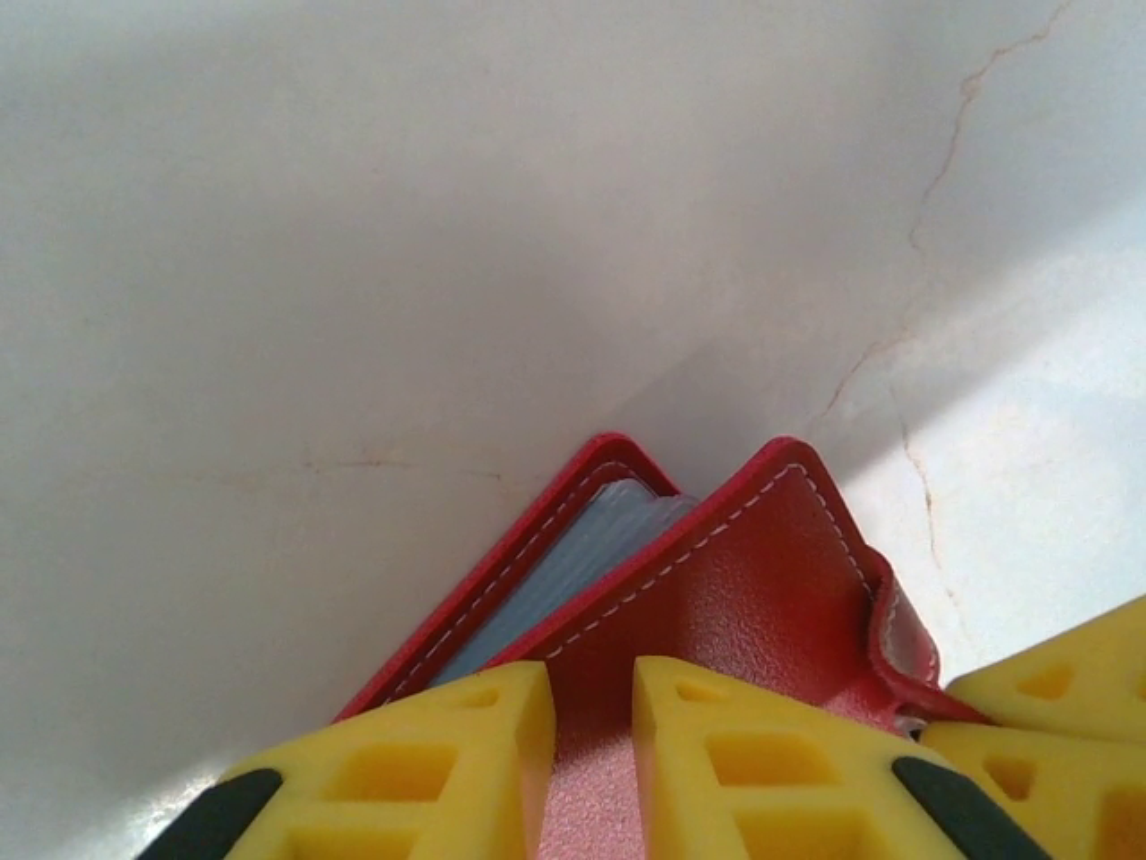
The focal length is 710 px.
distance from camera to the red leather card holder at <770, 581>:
10.0 centimetres
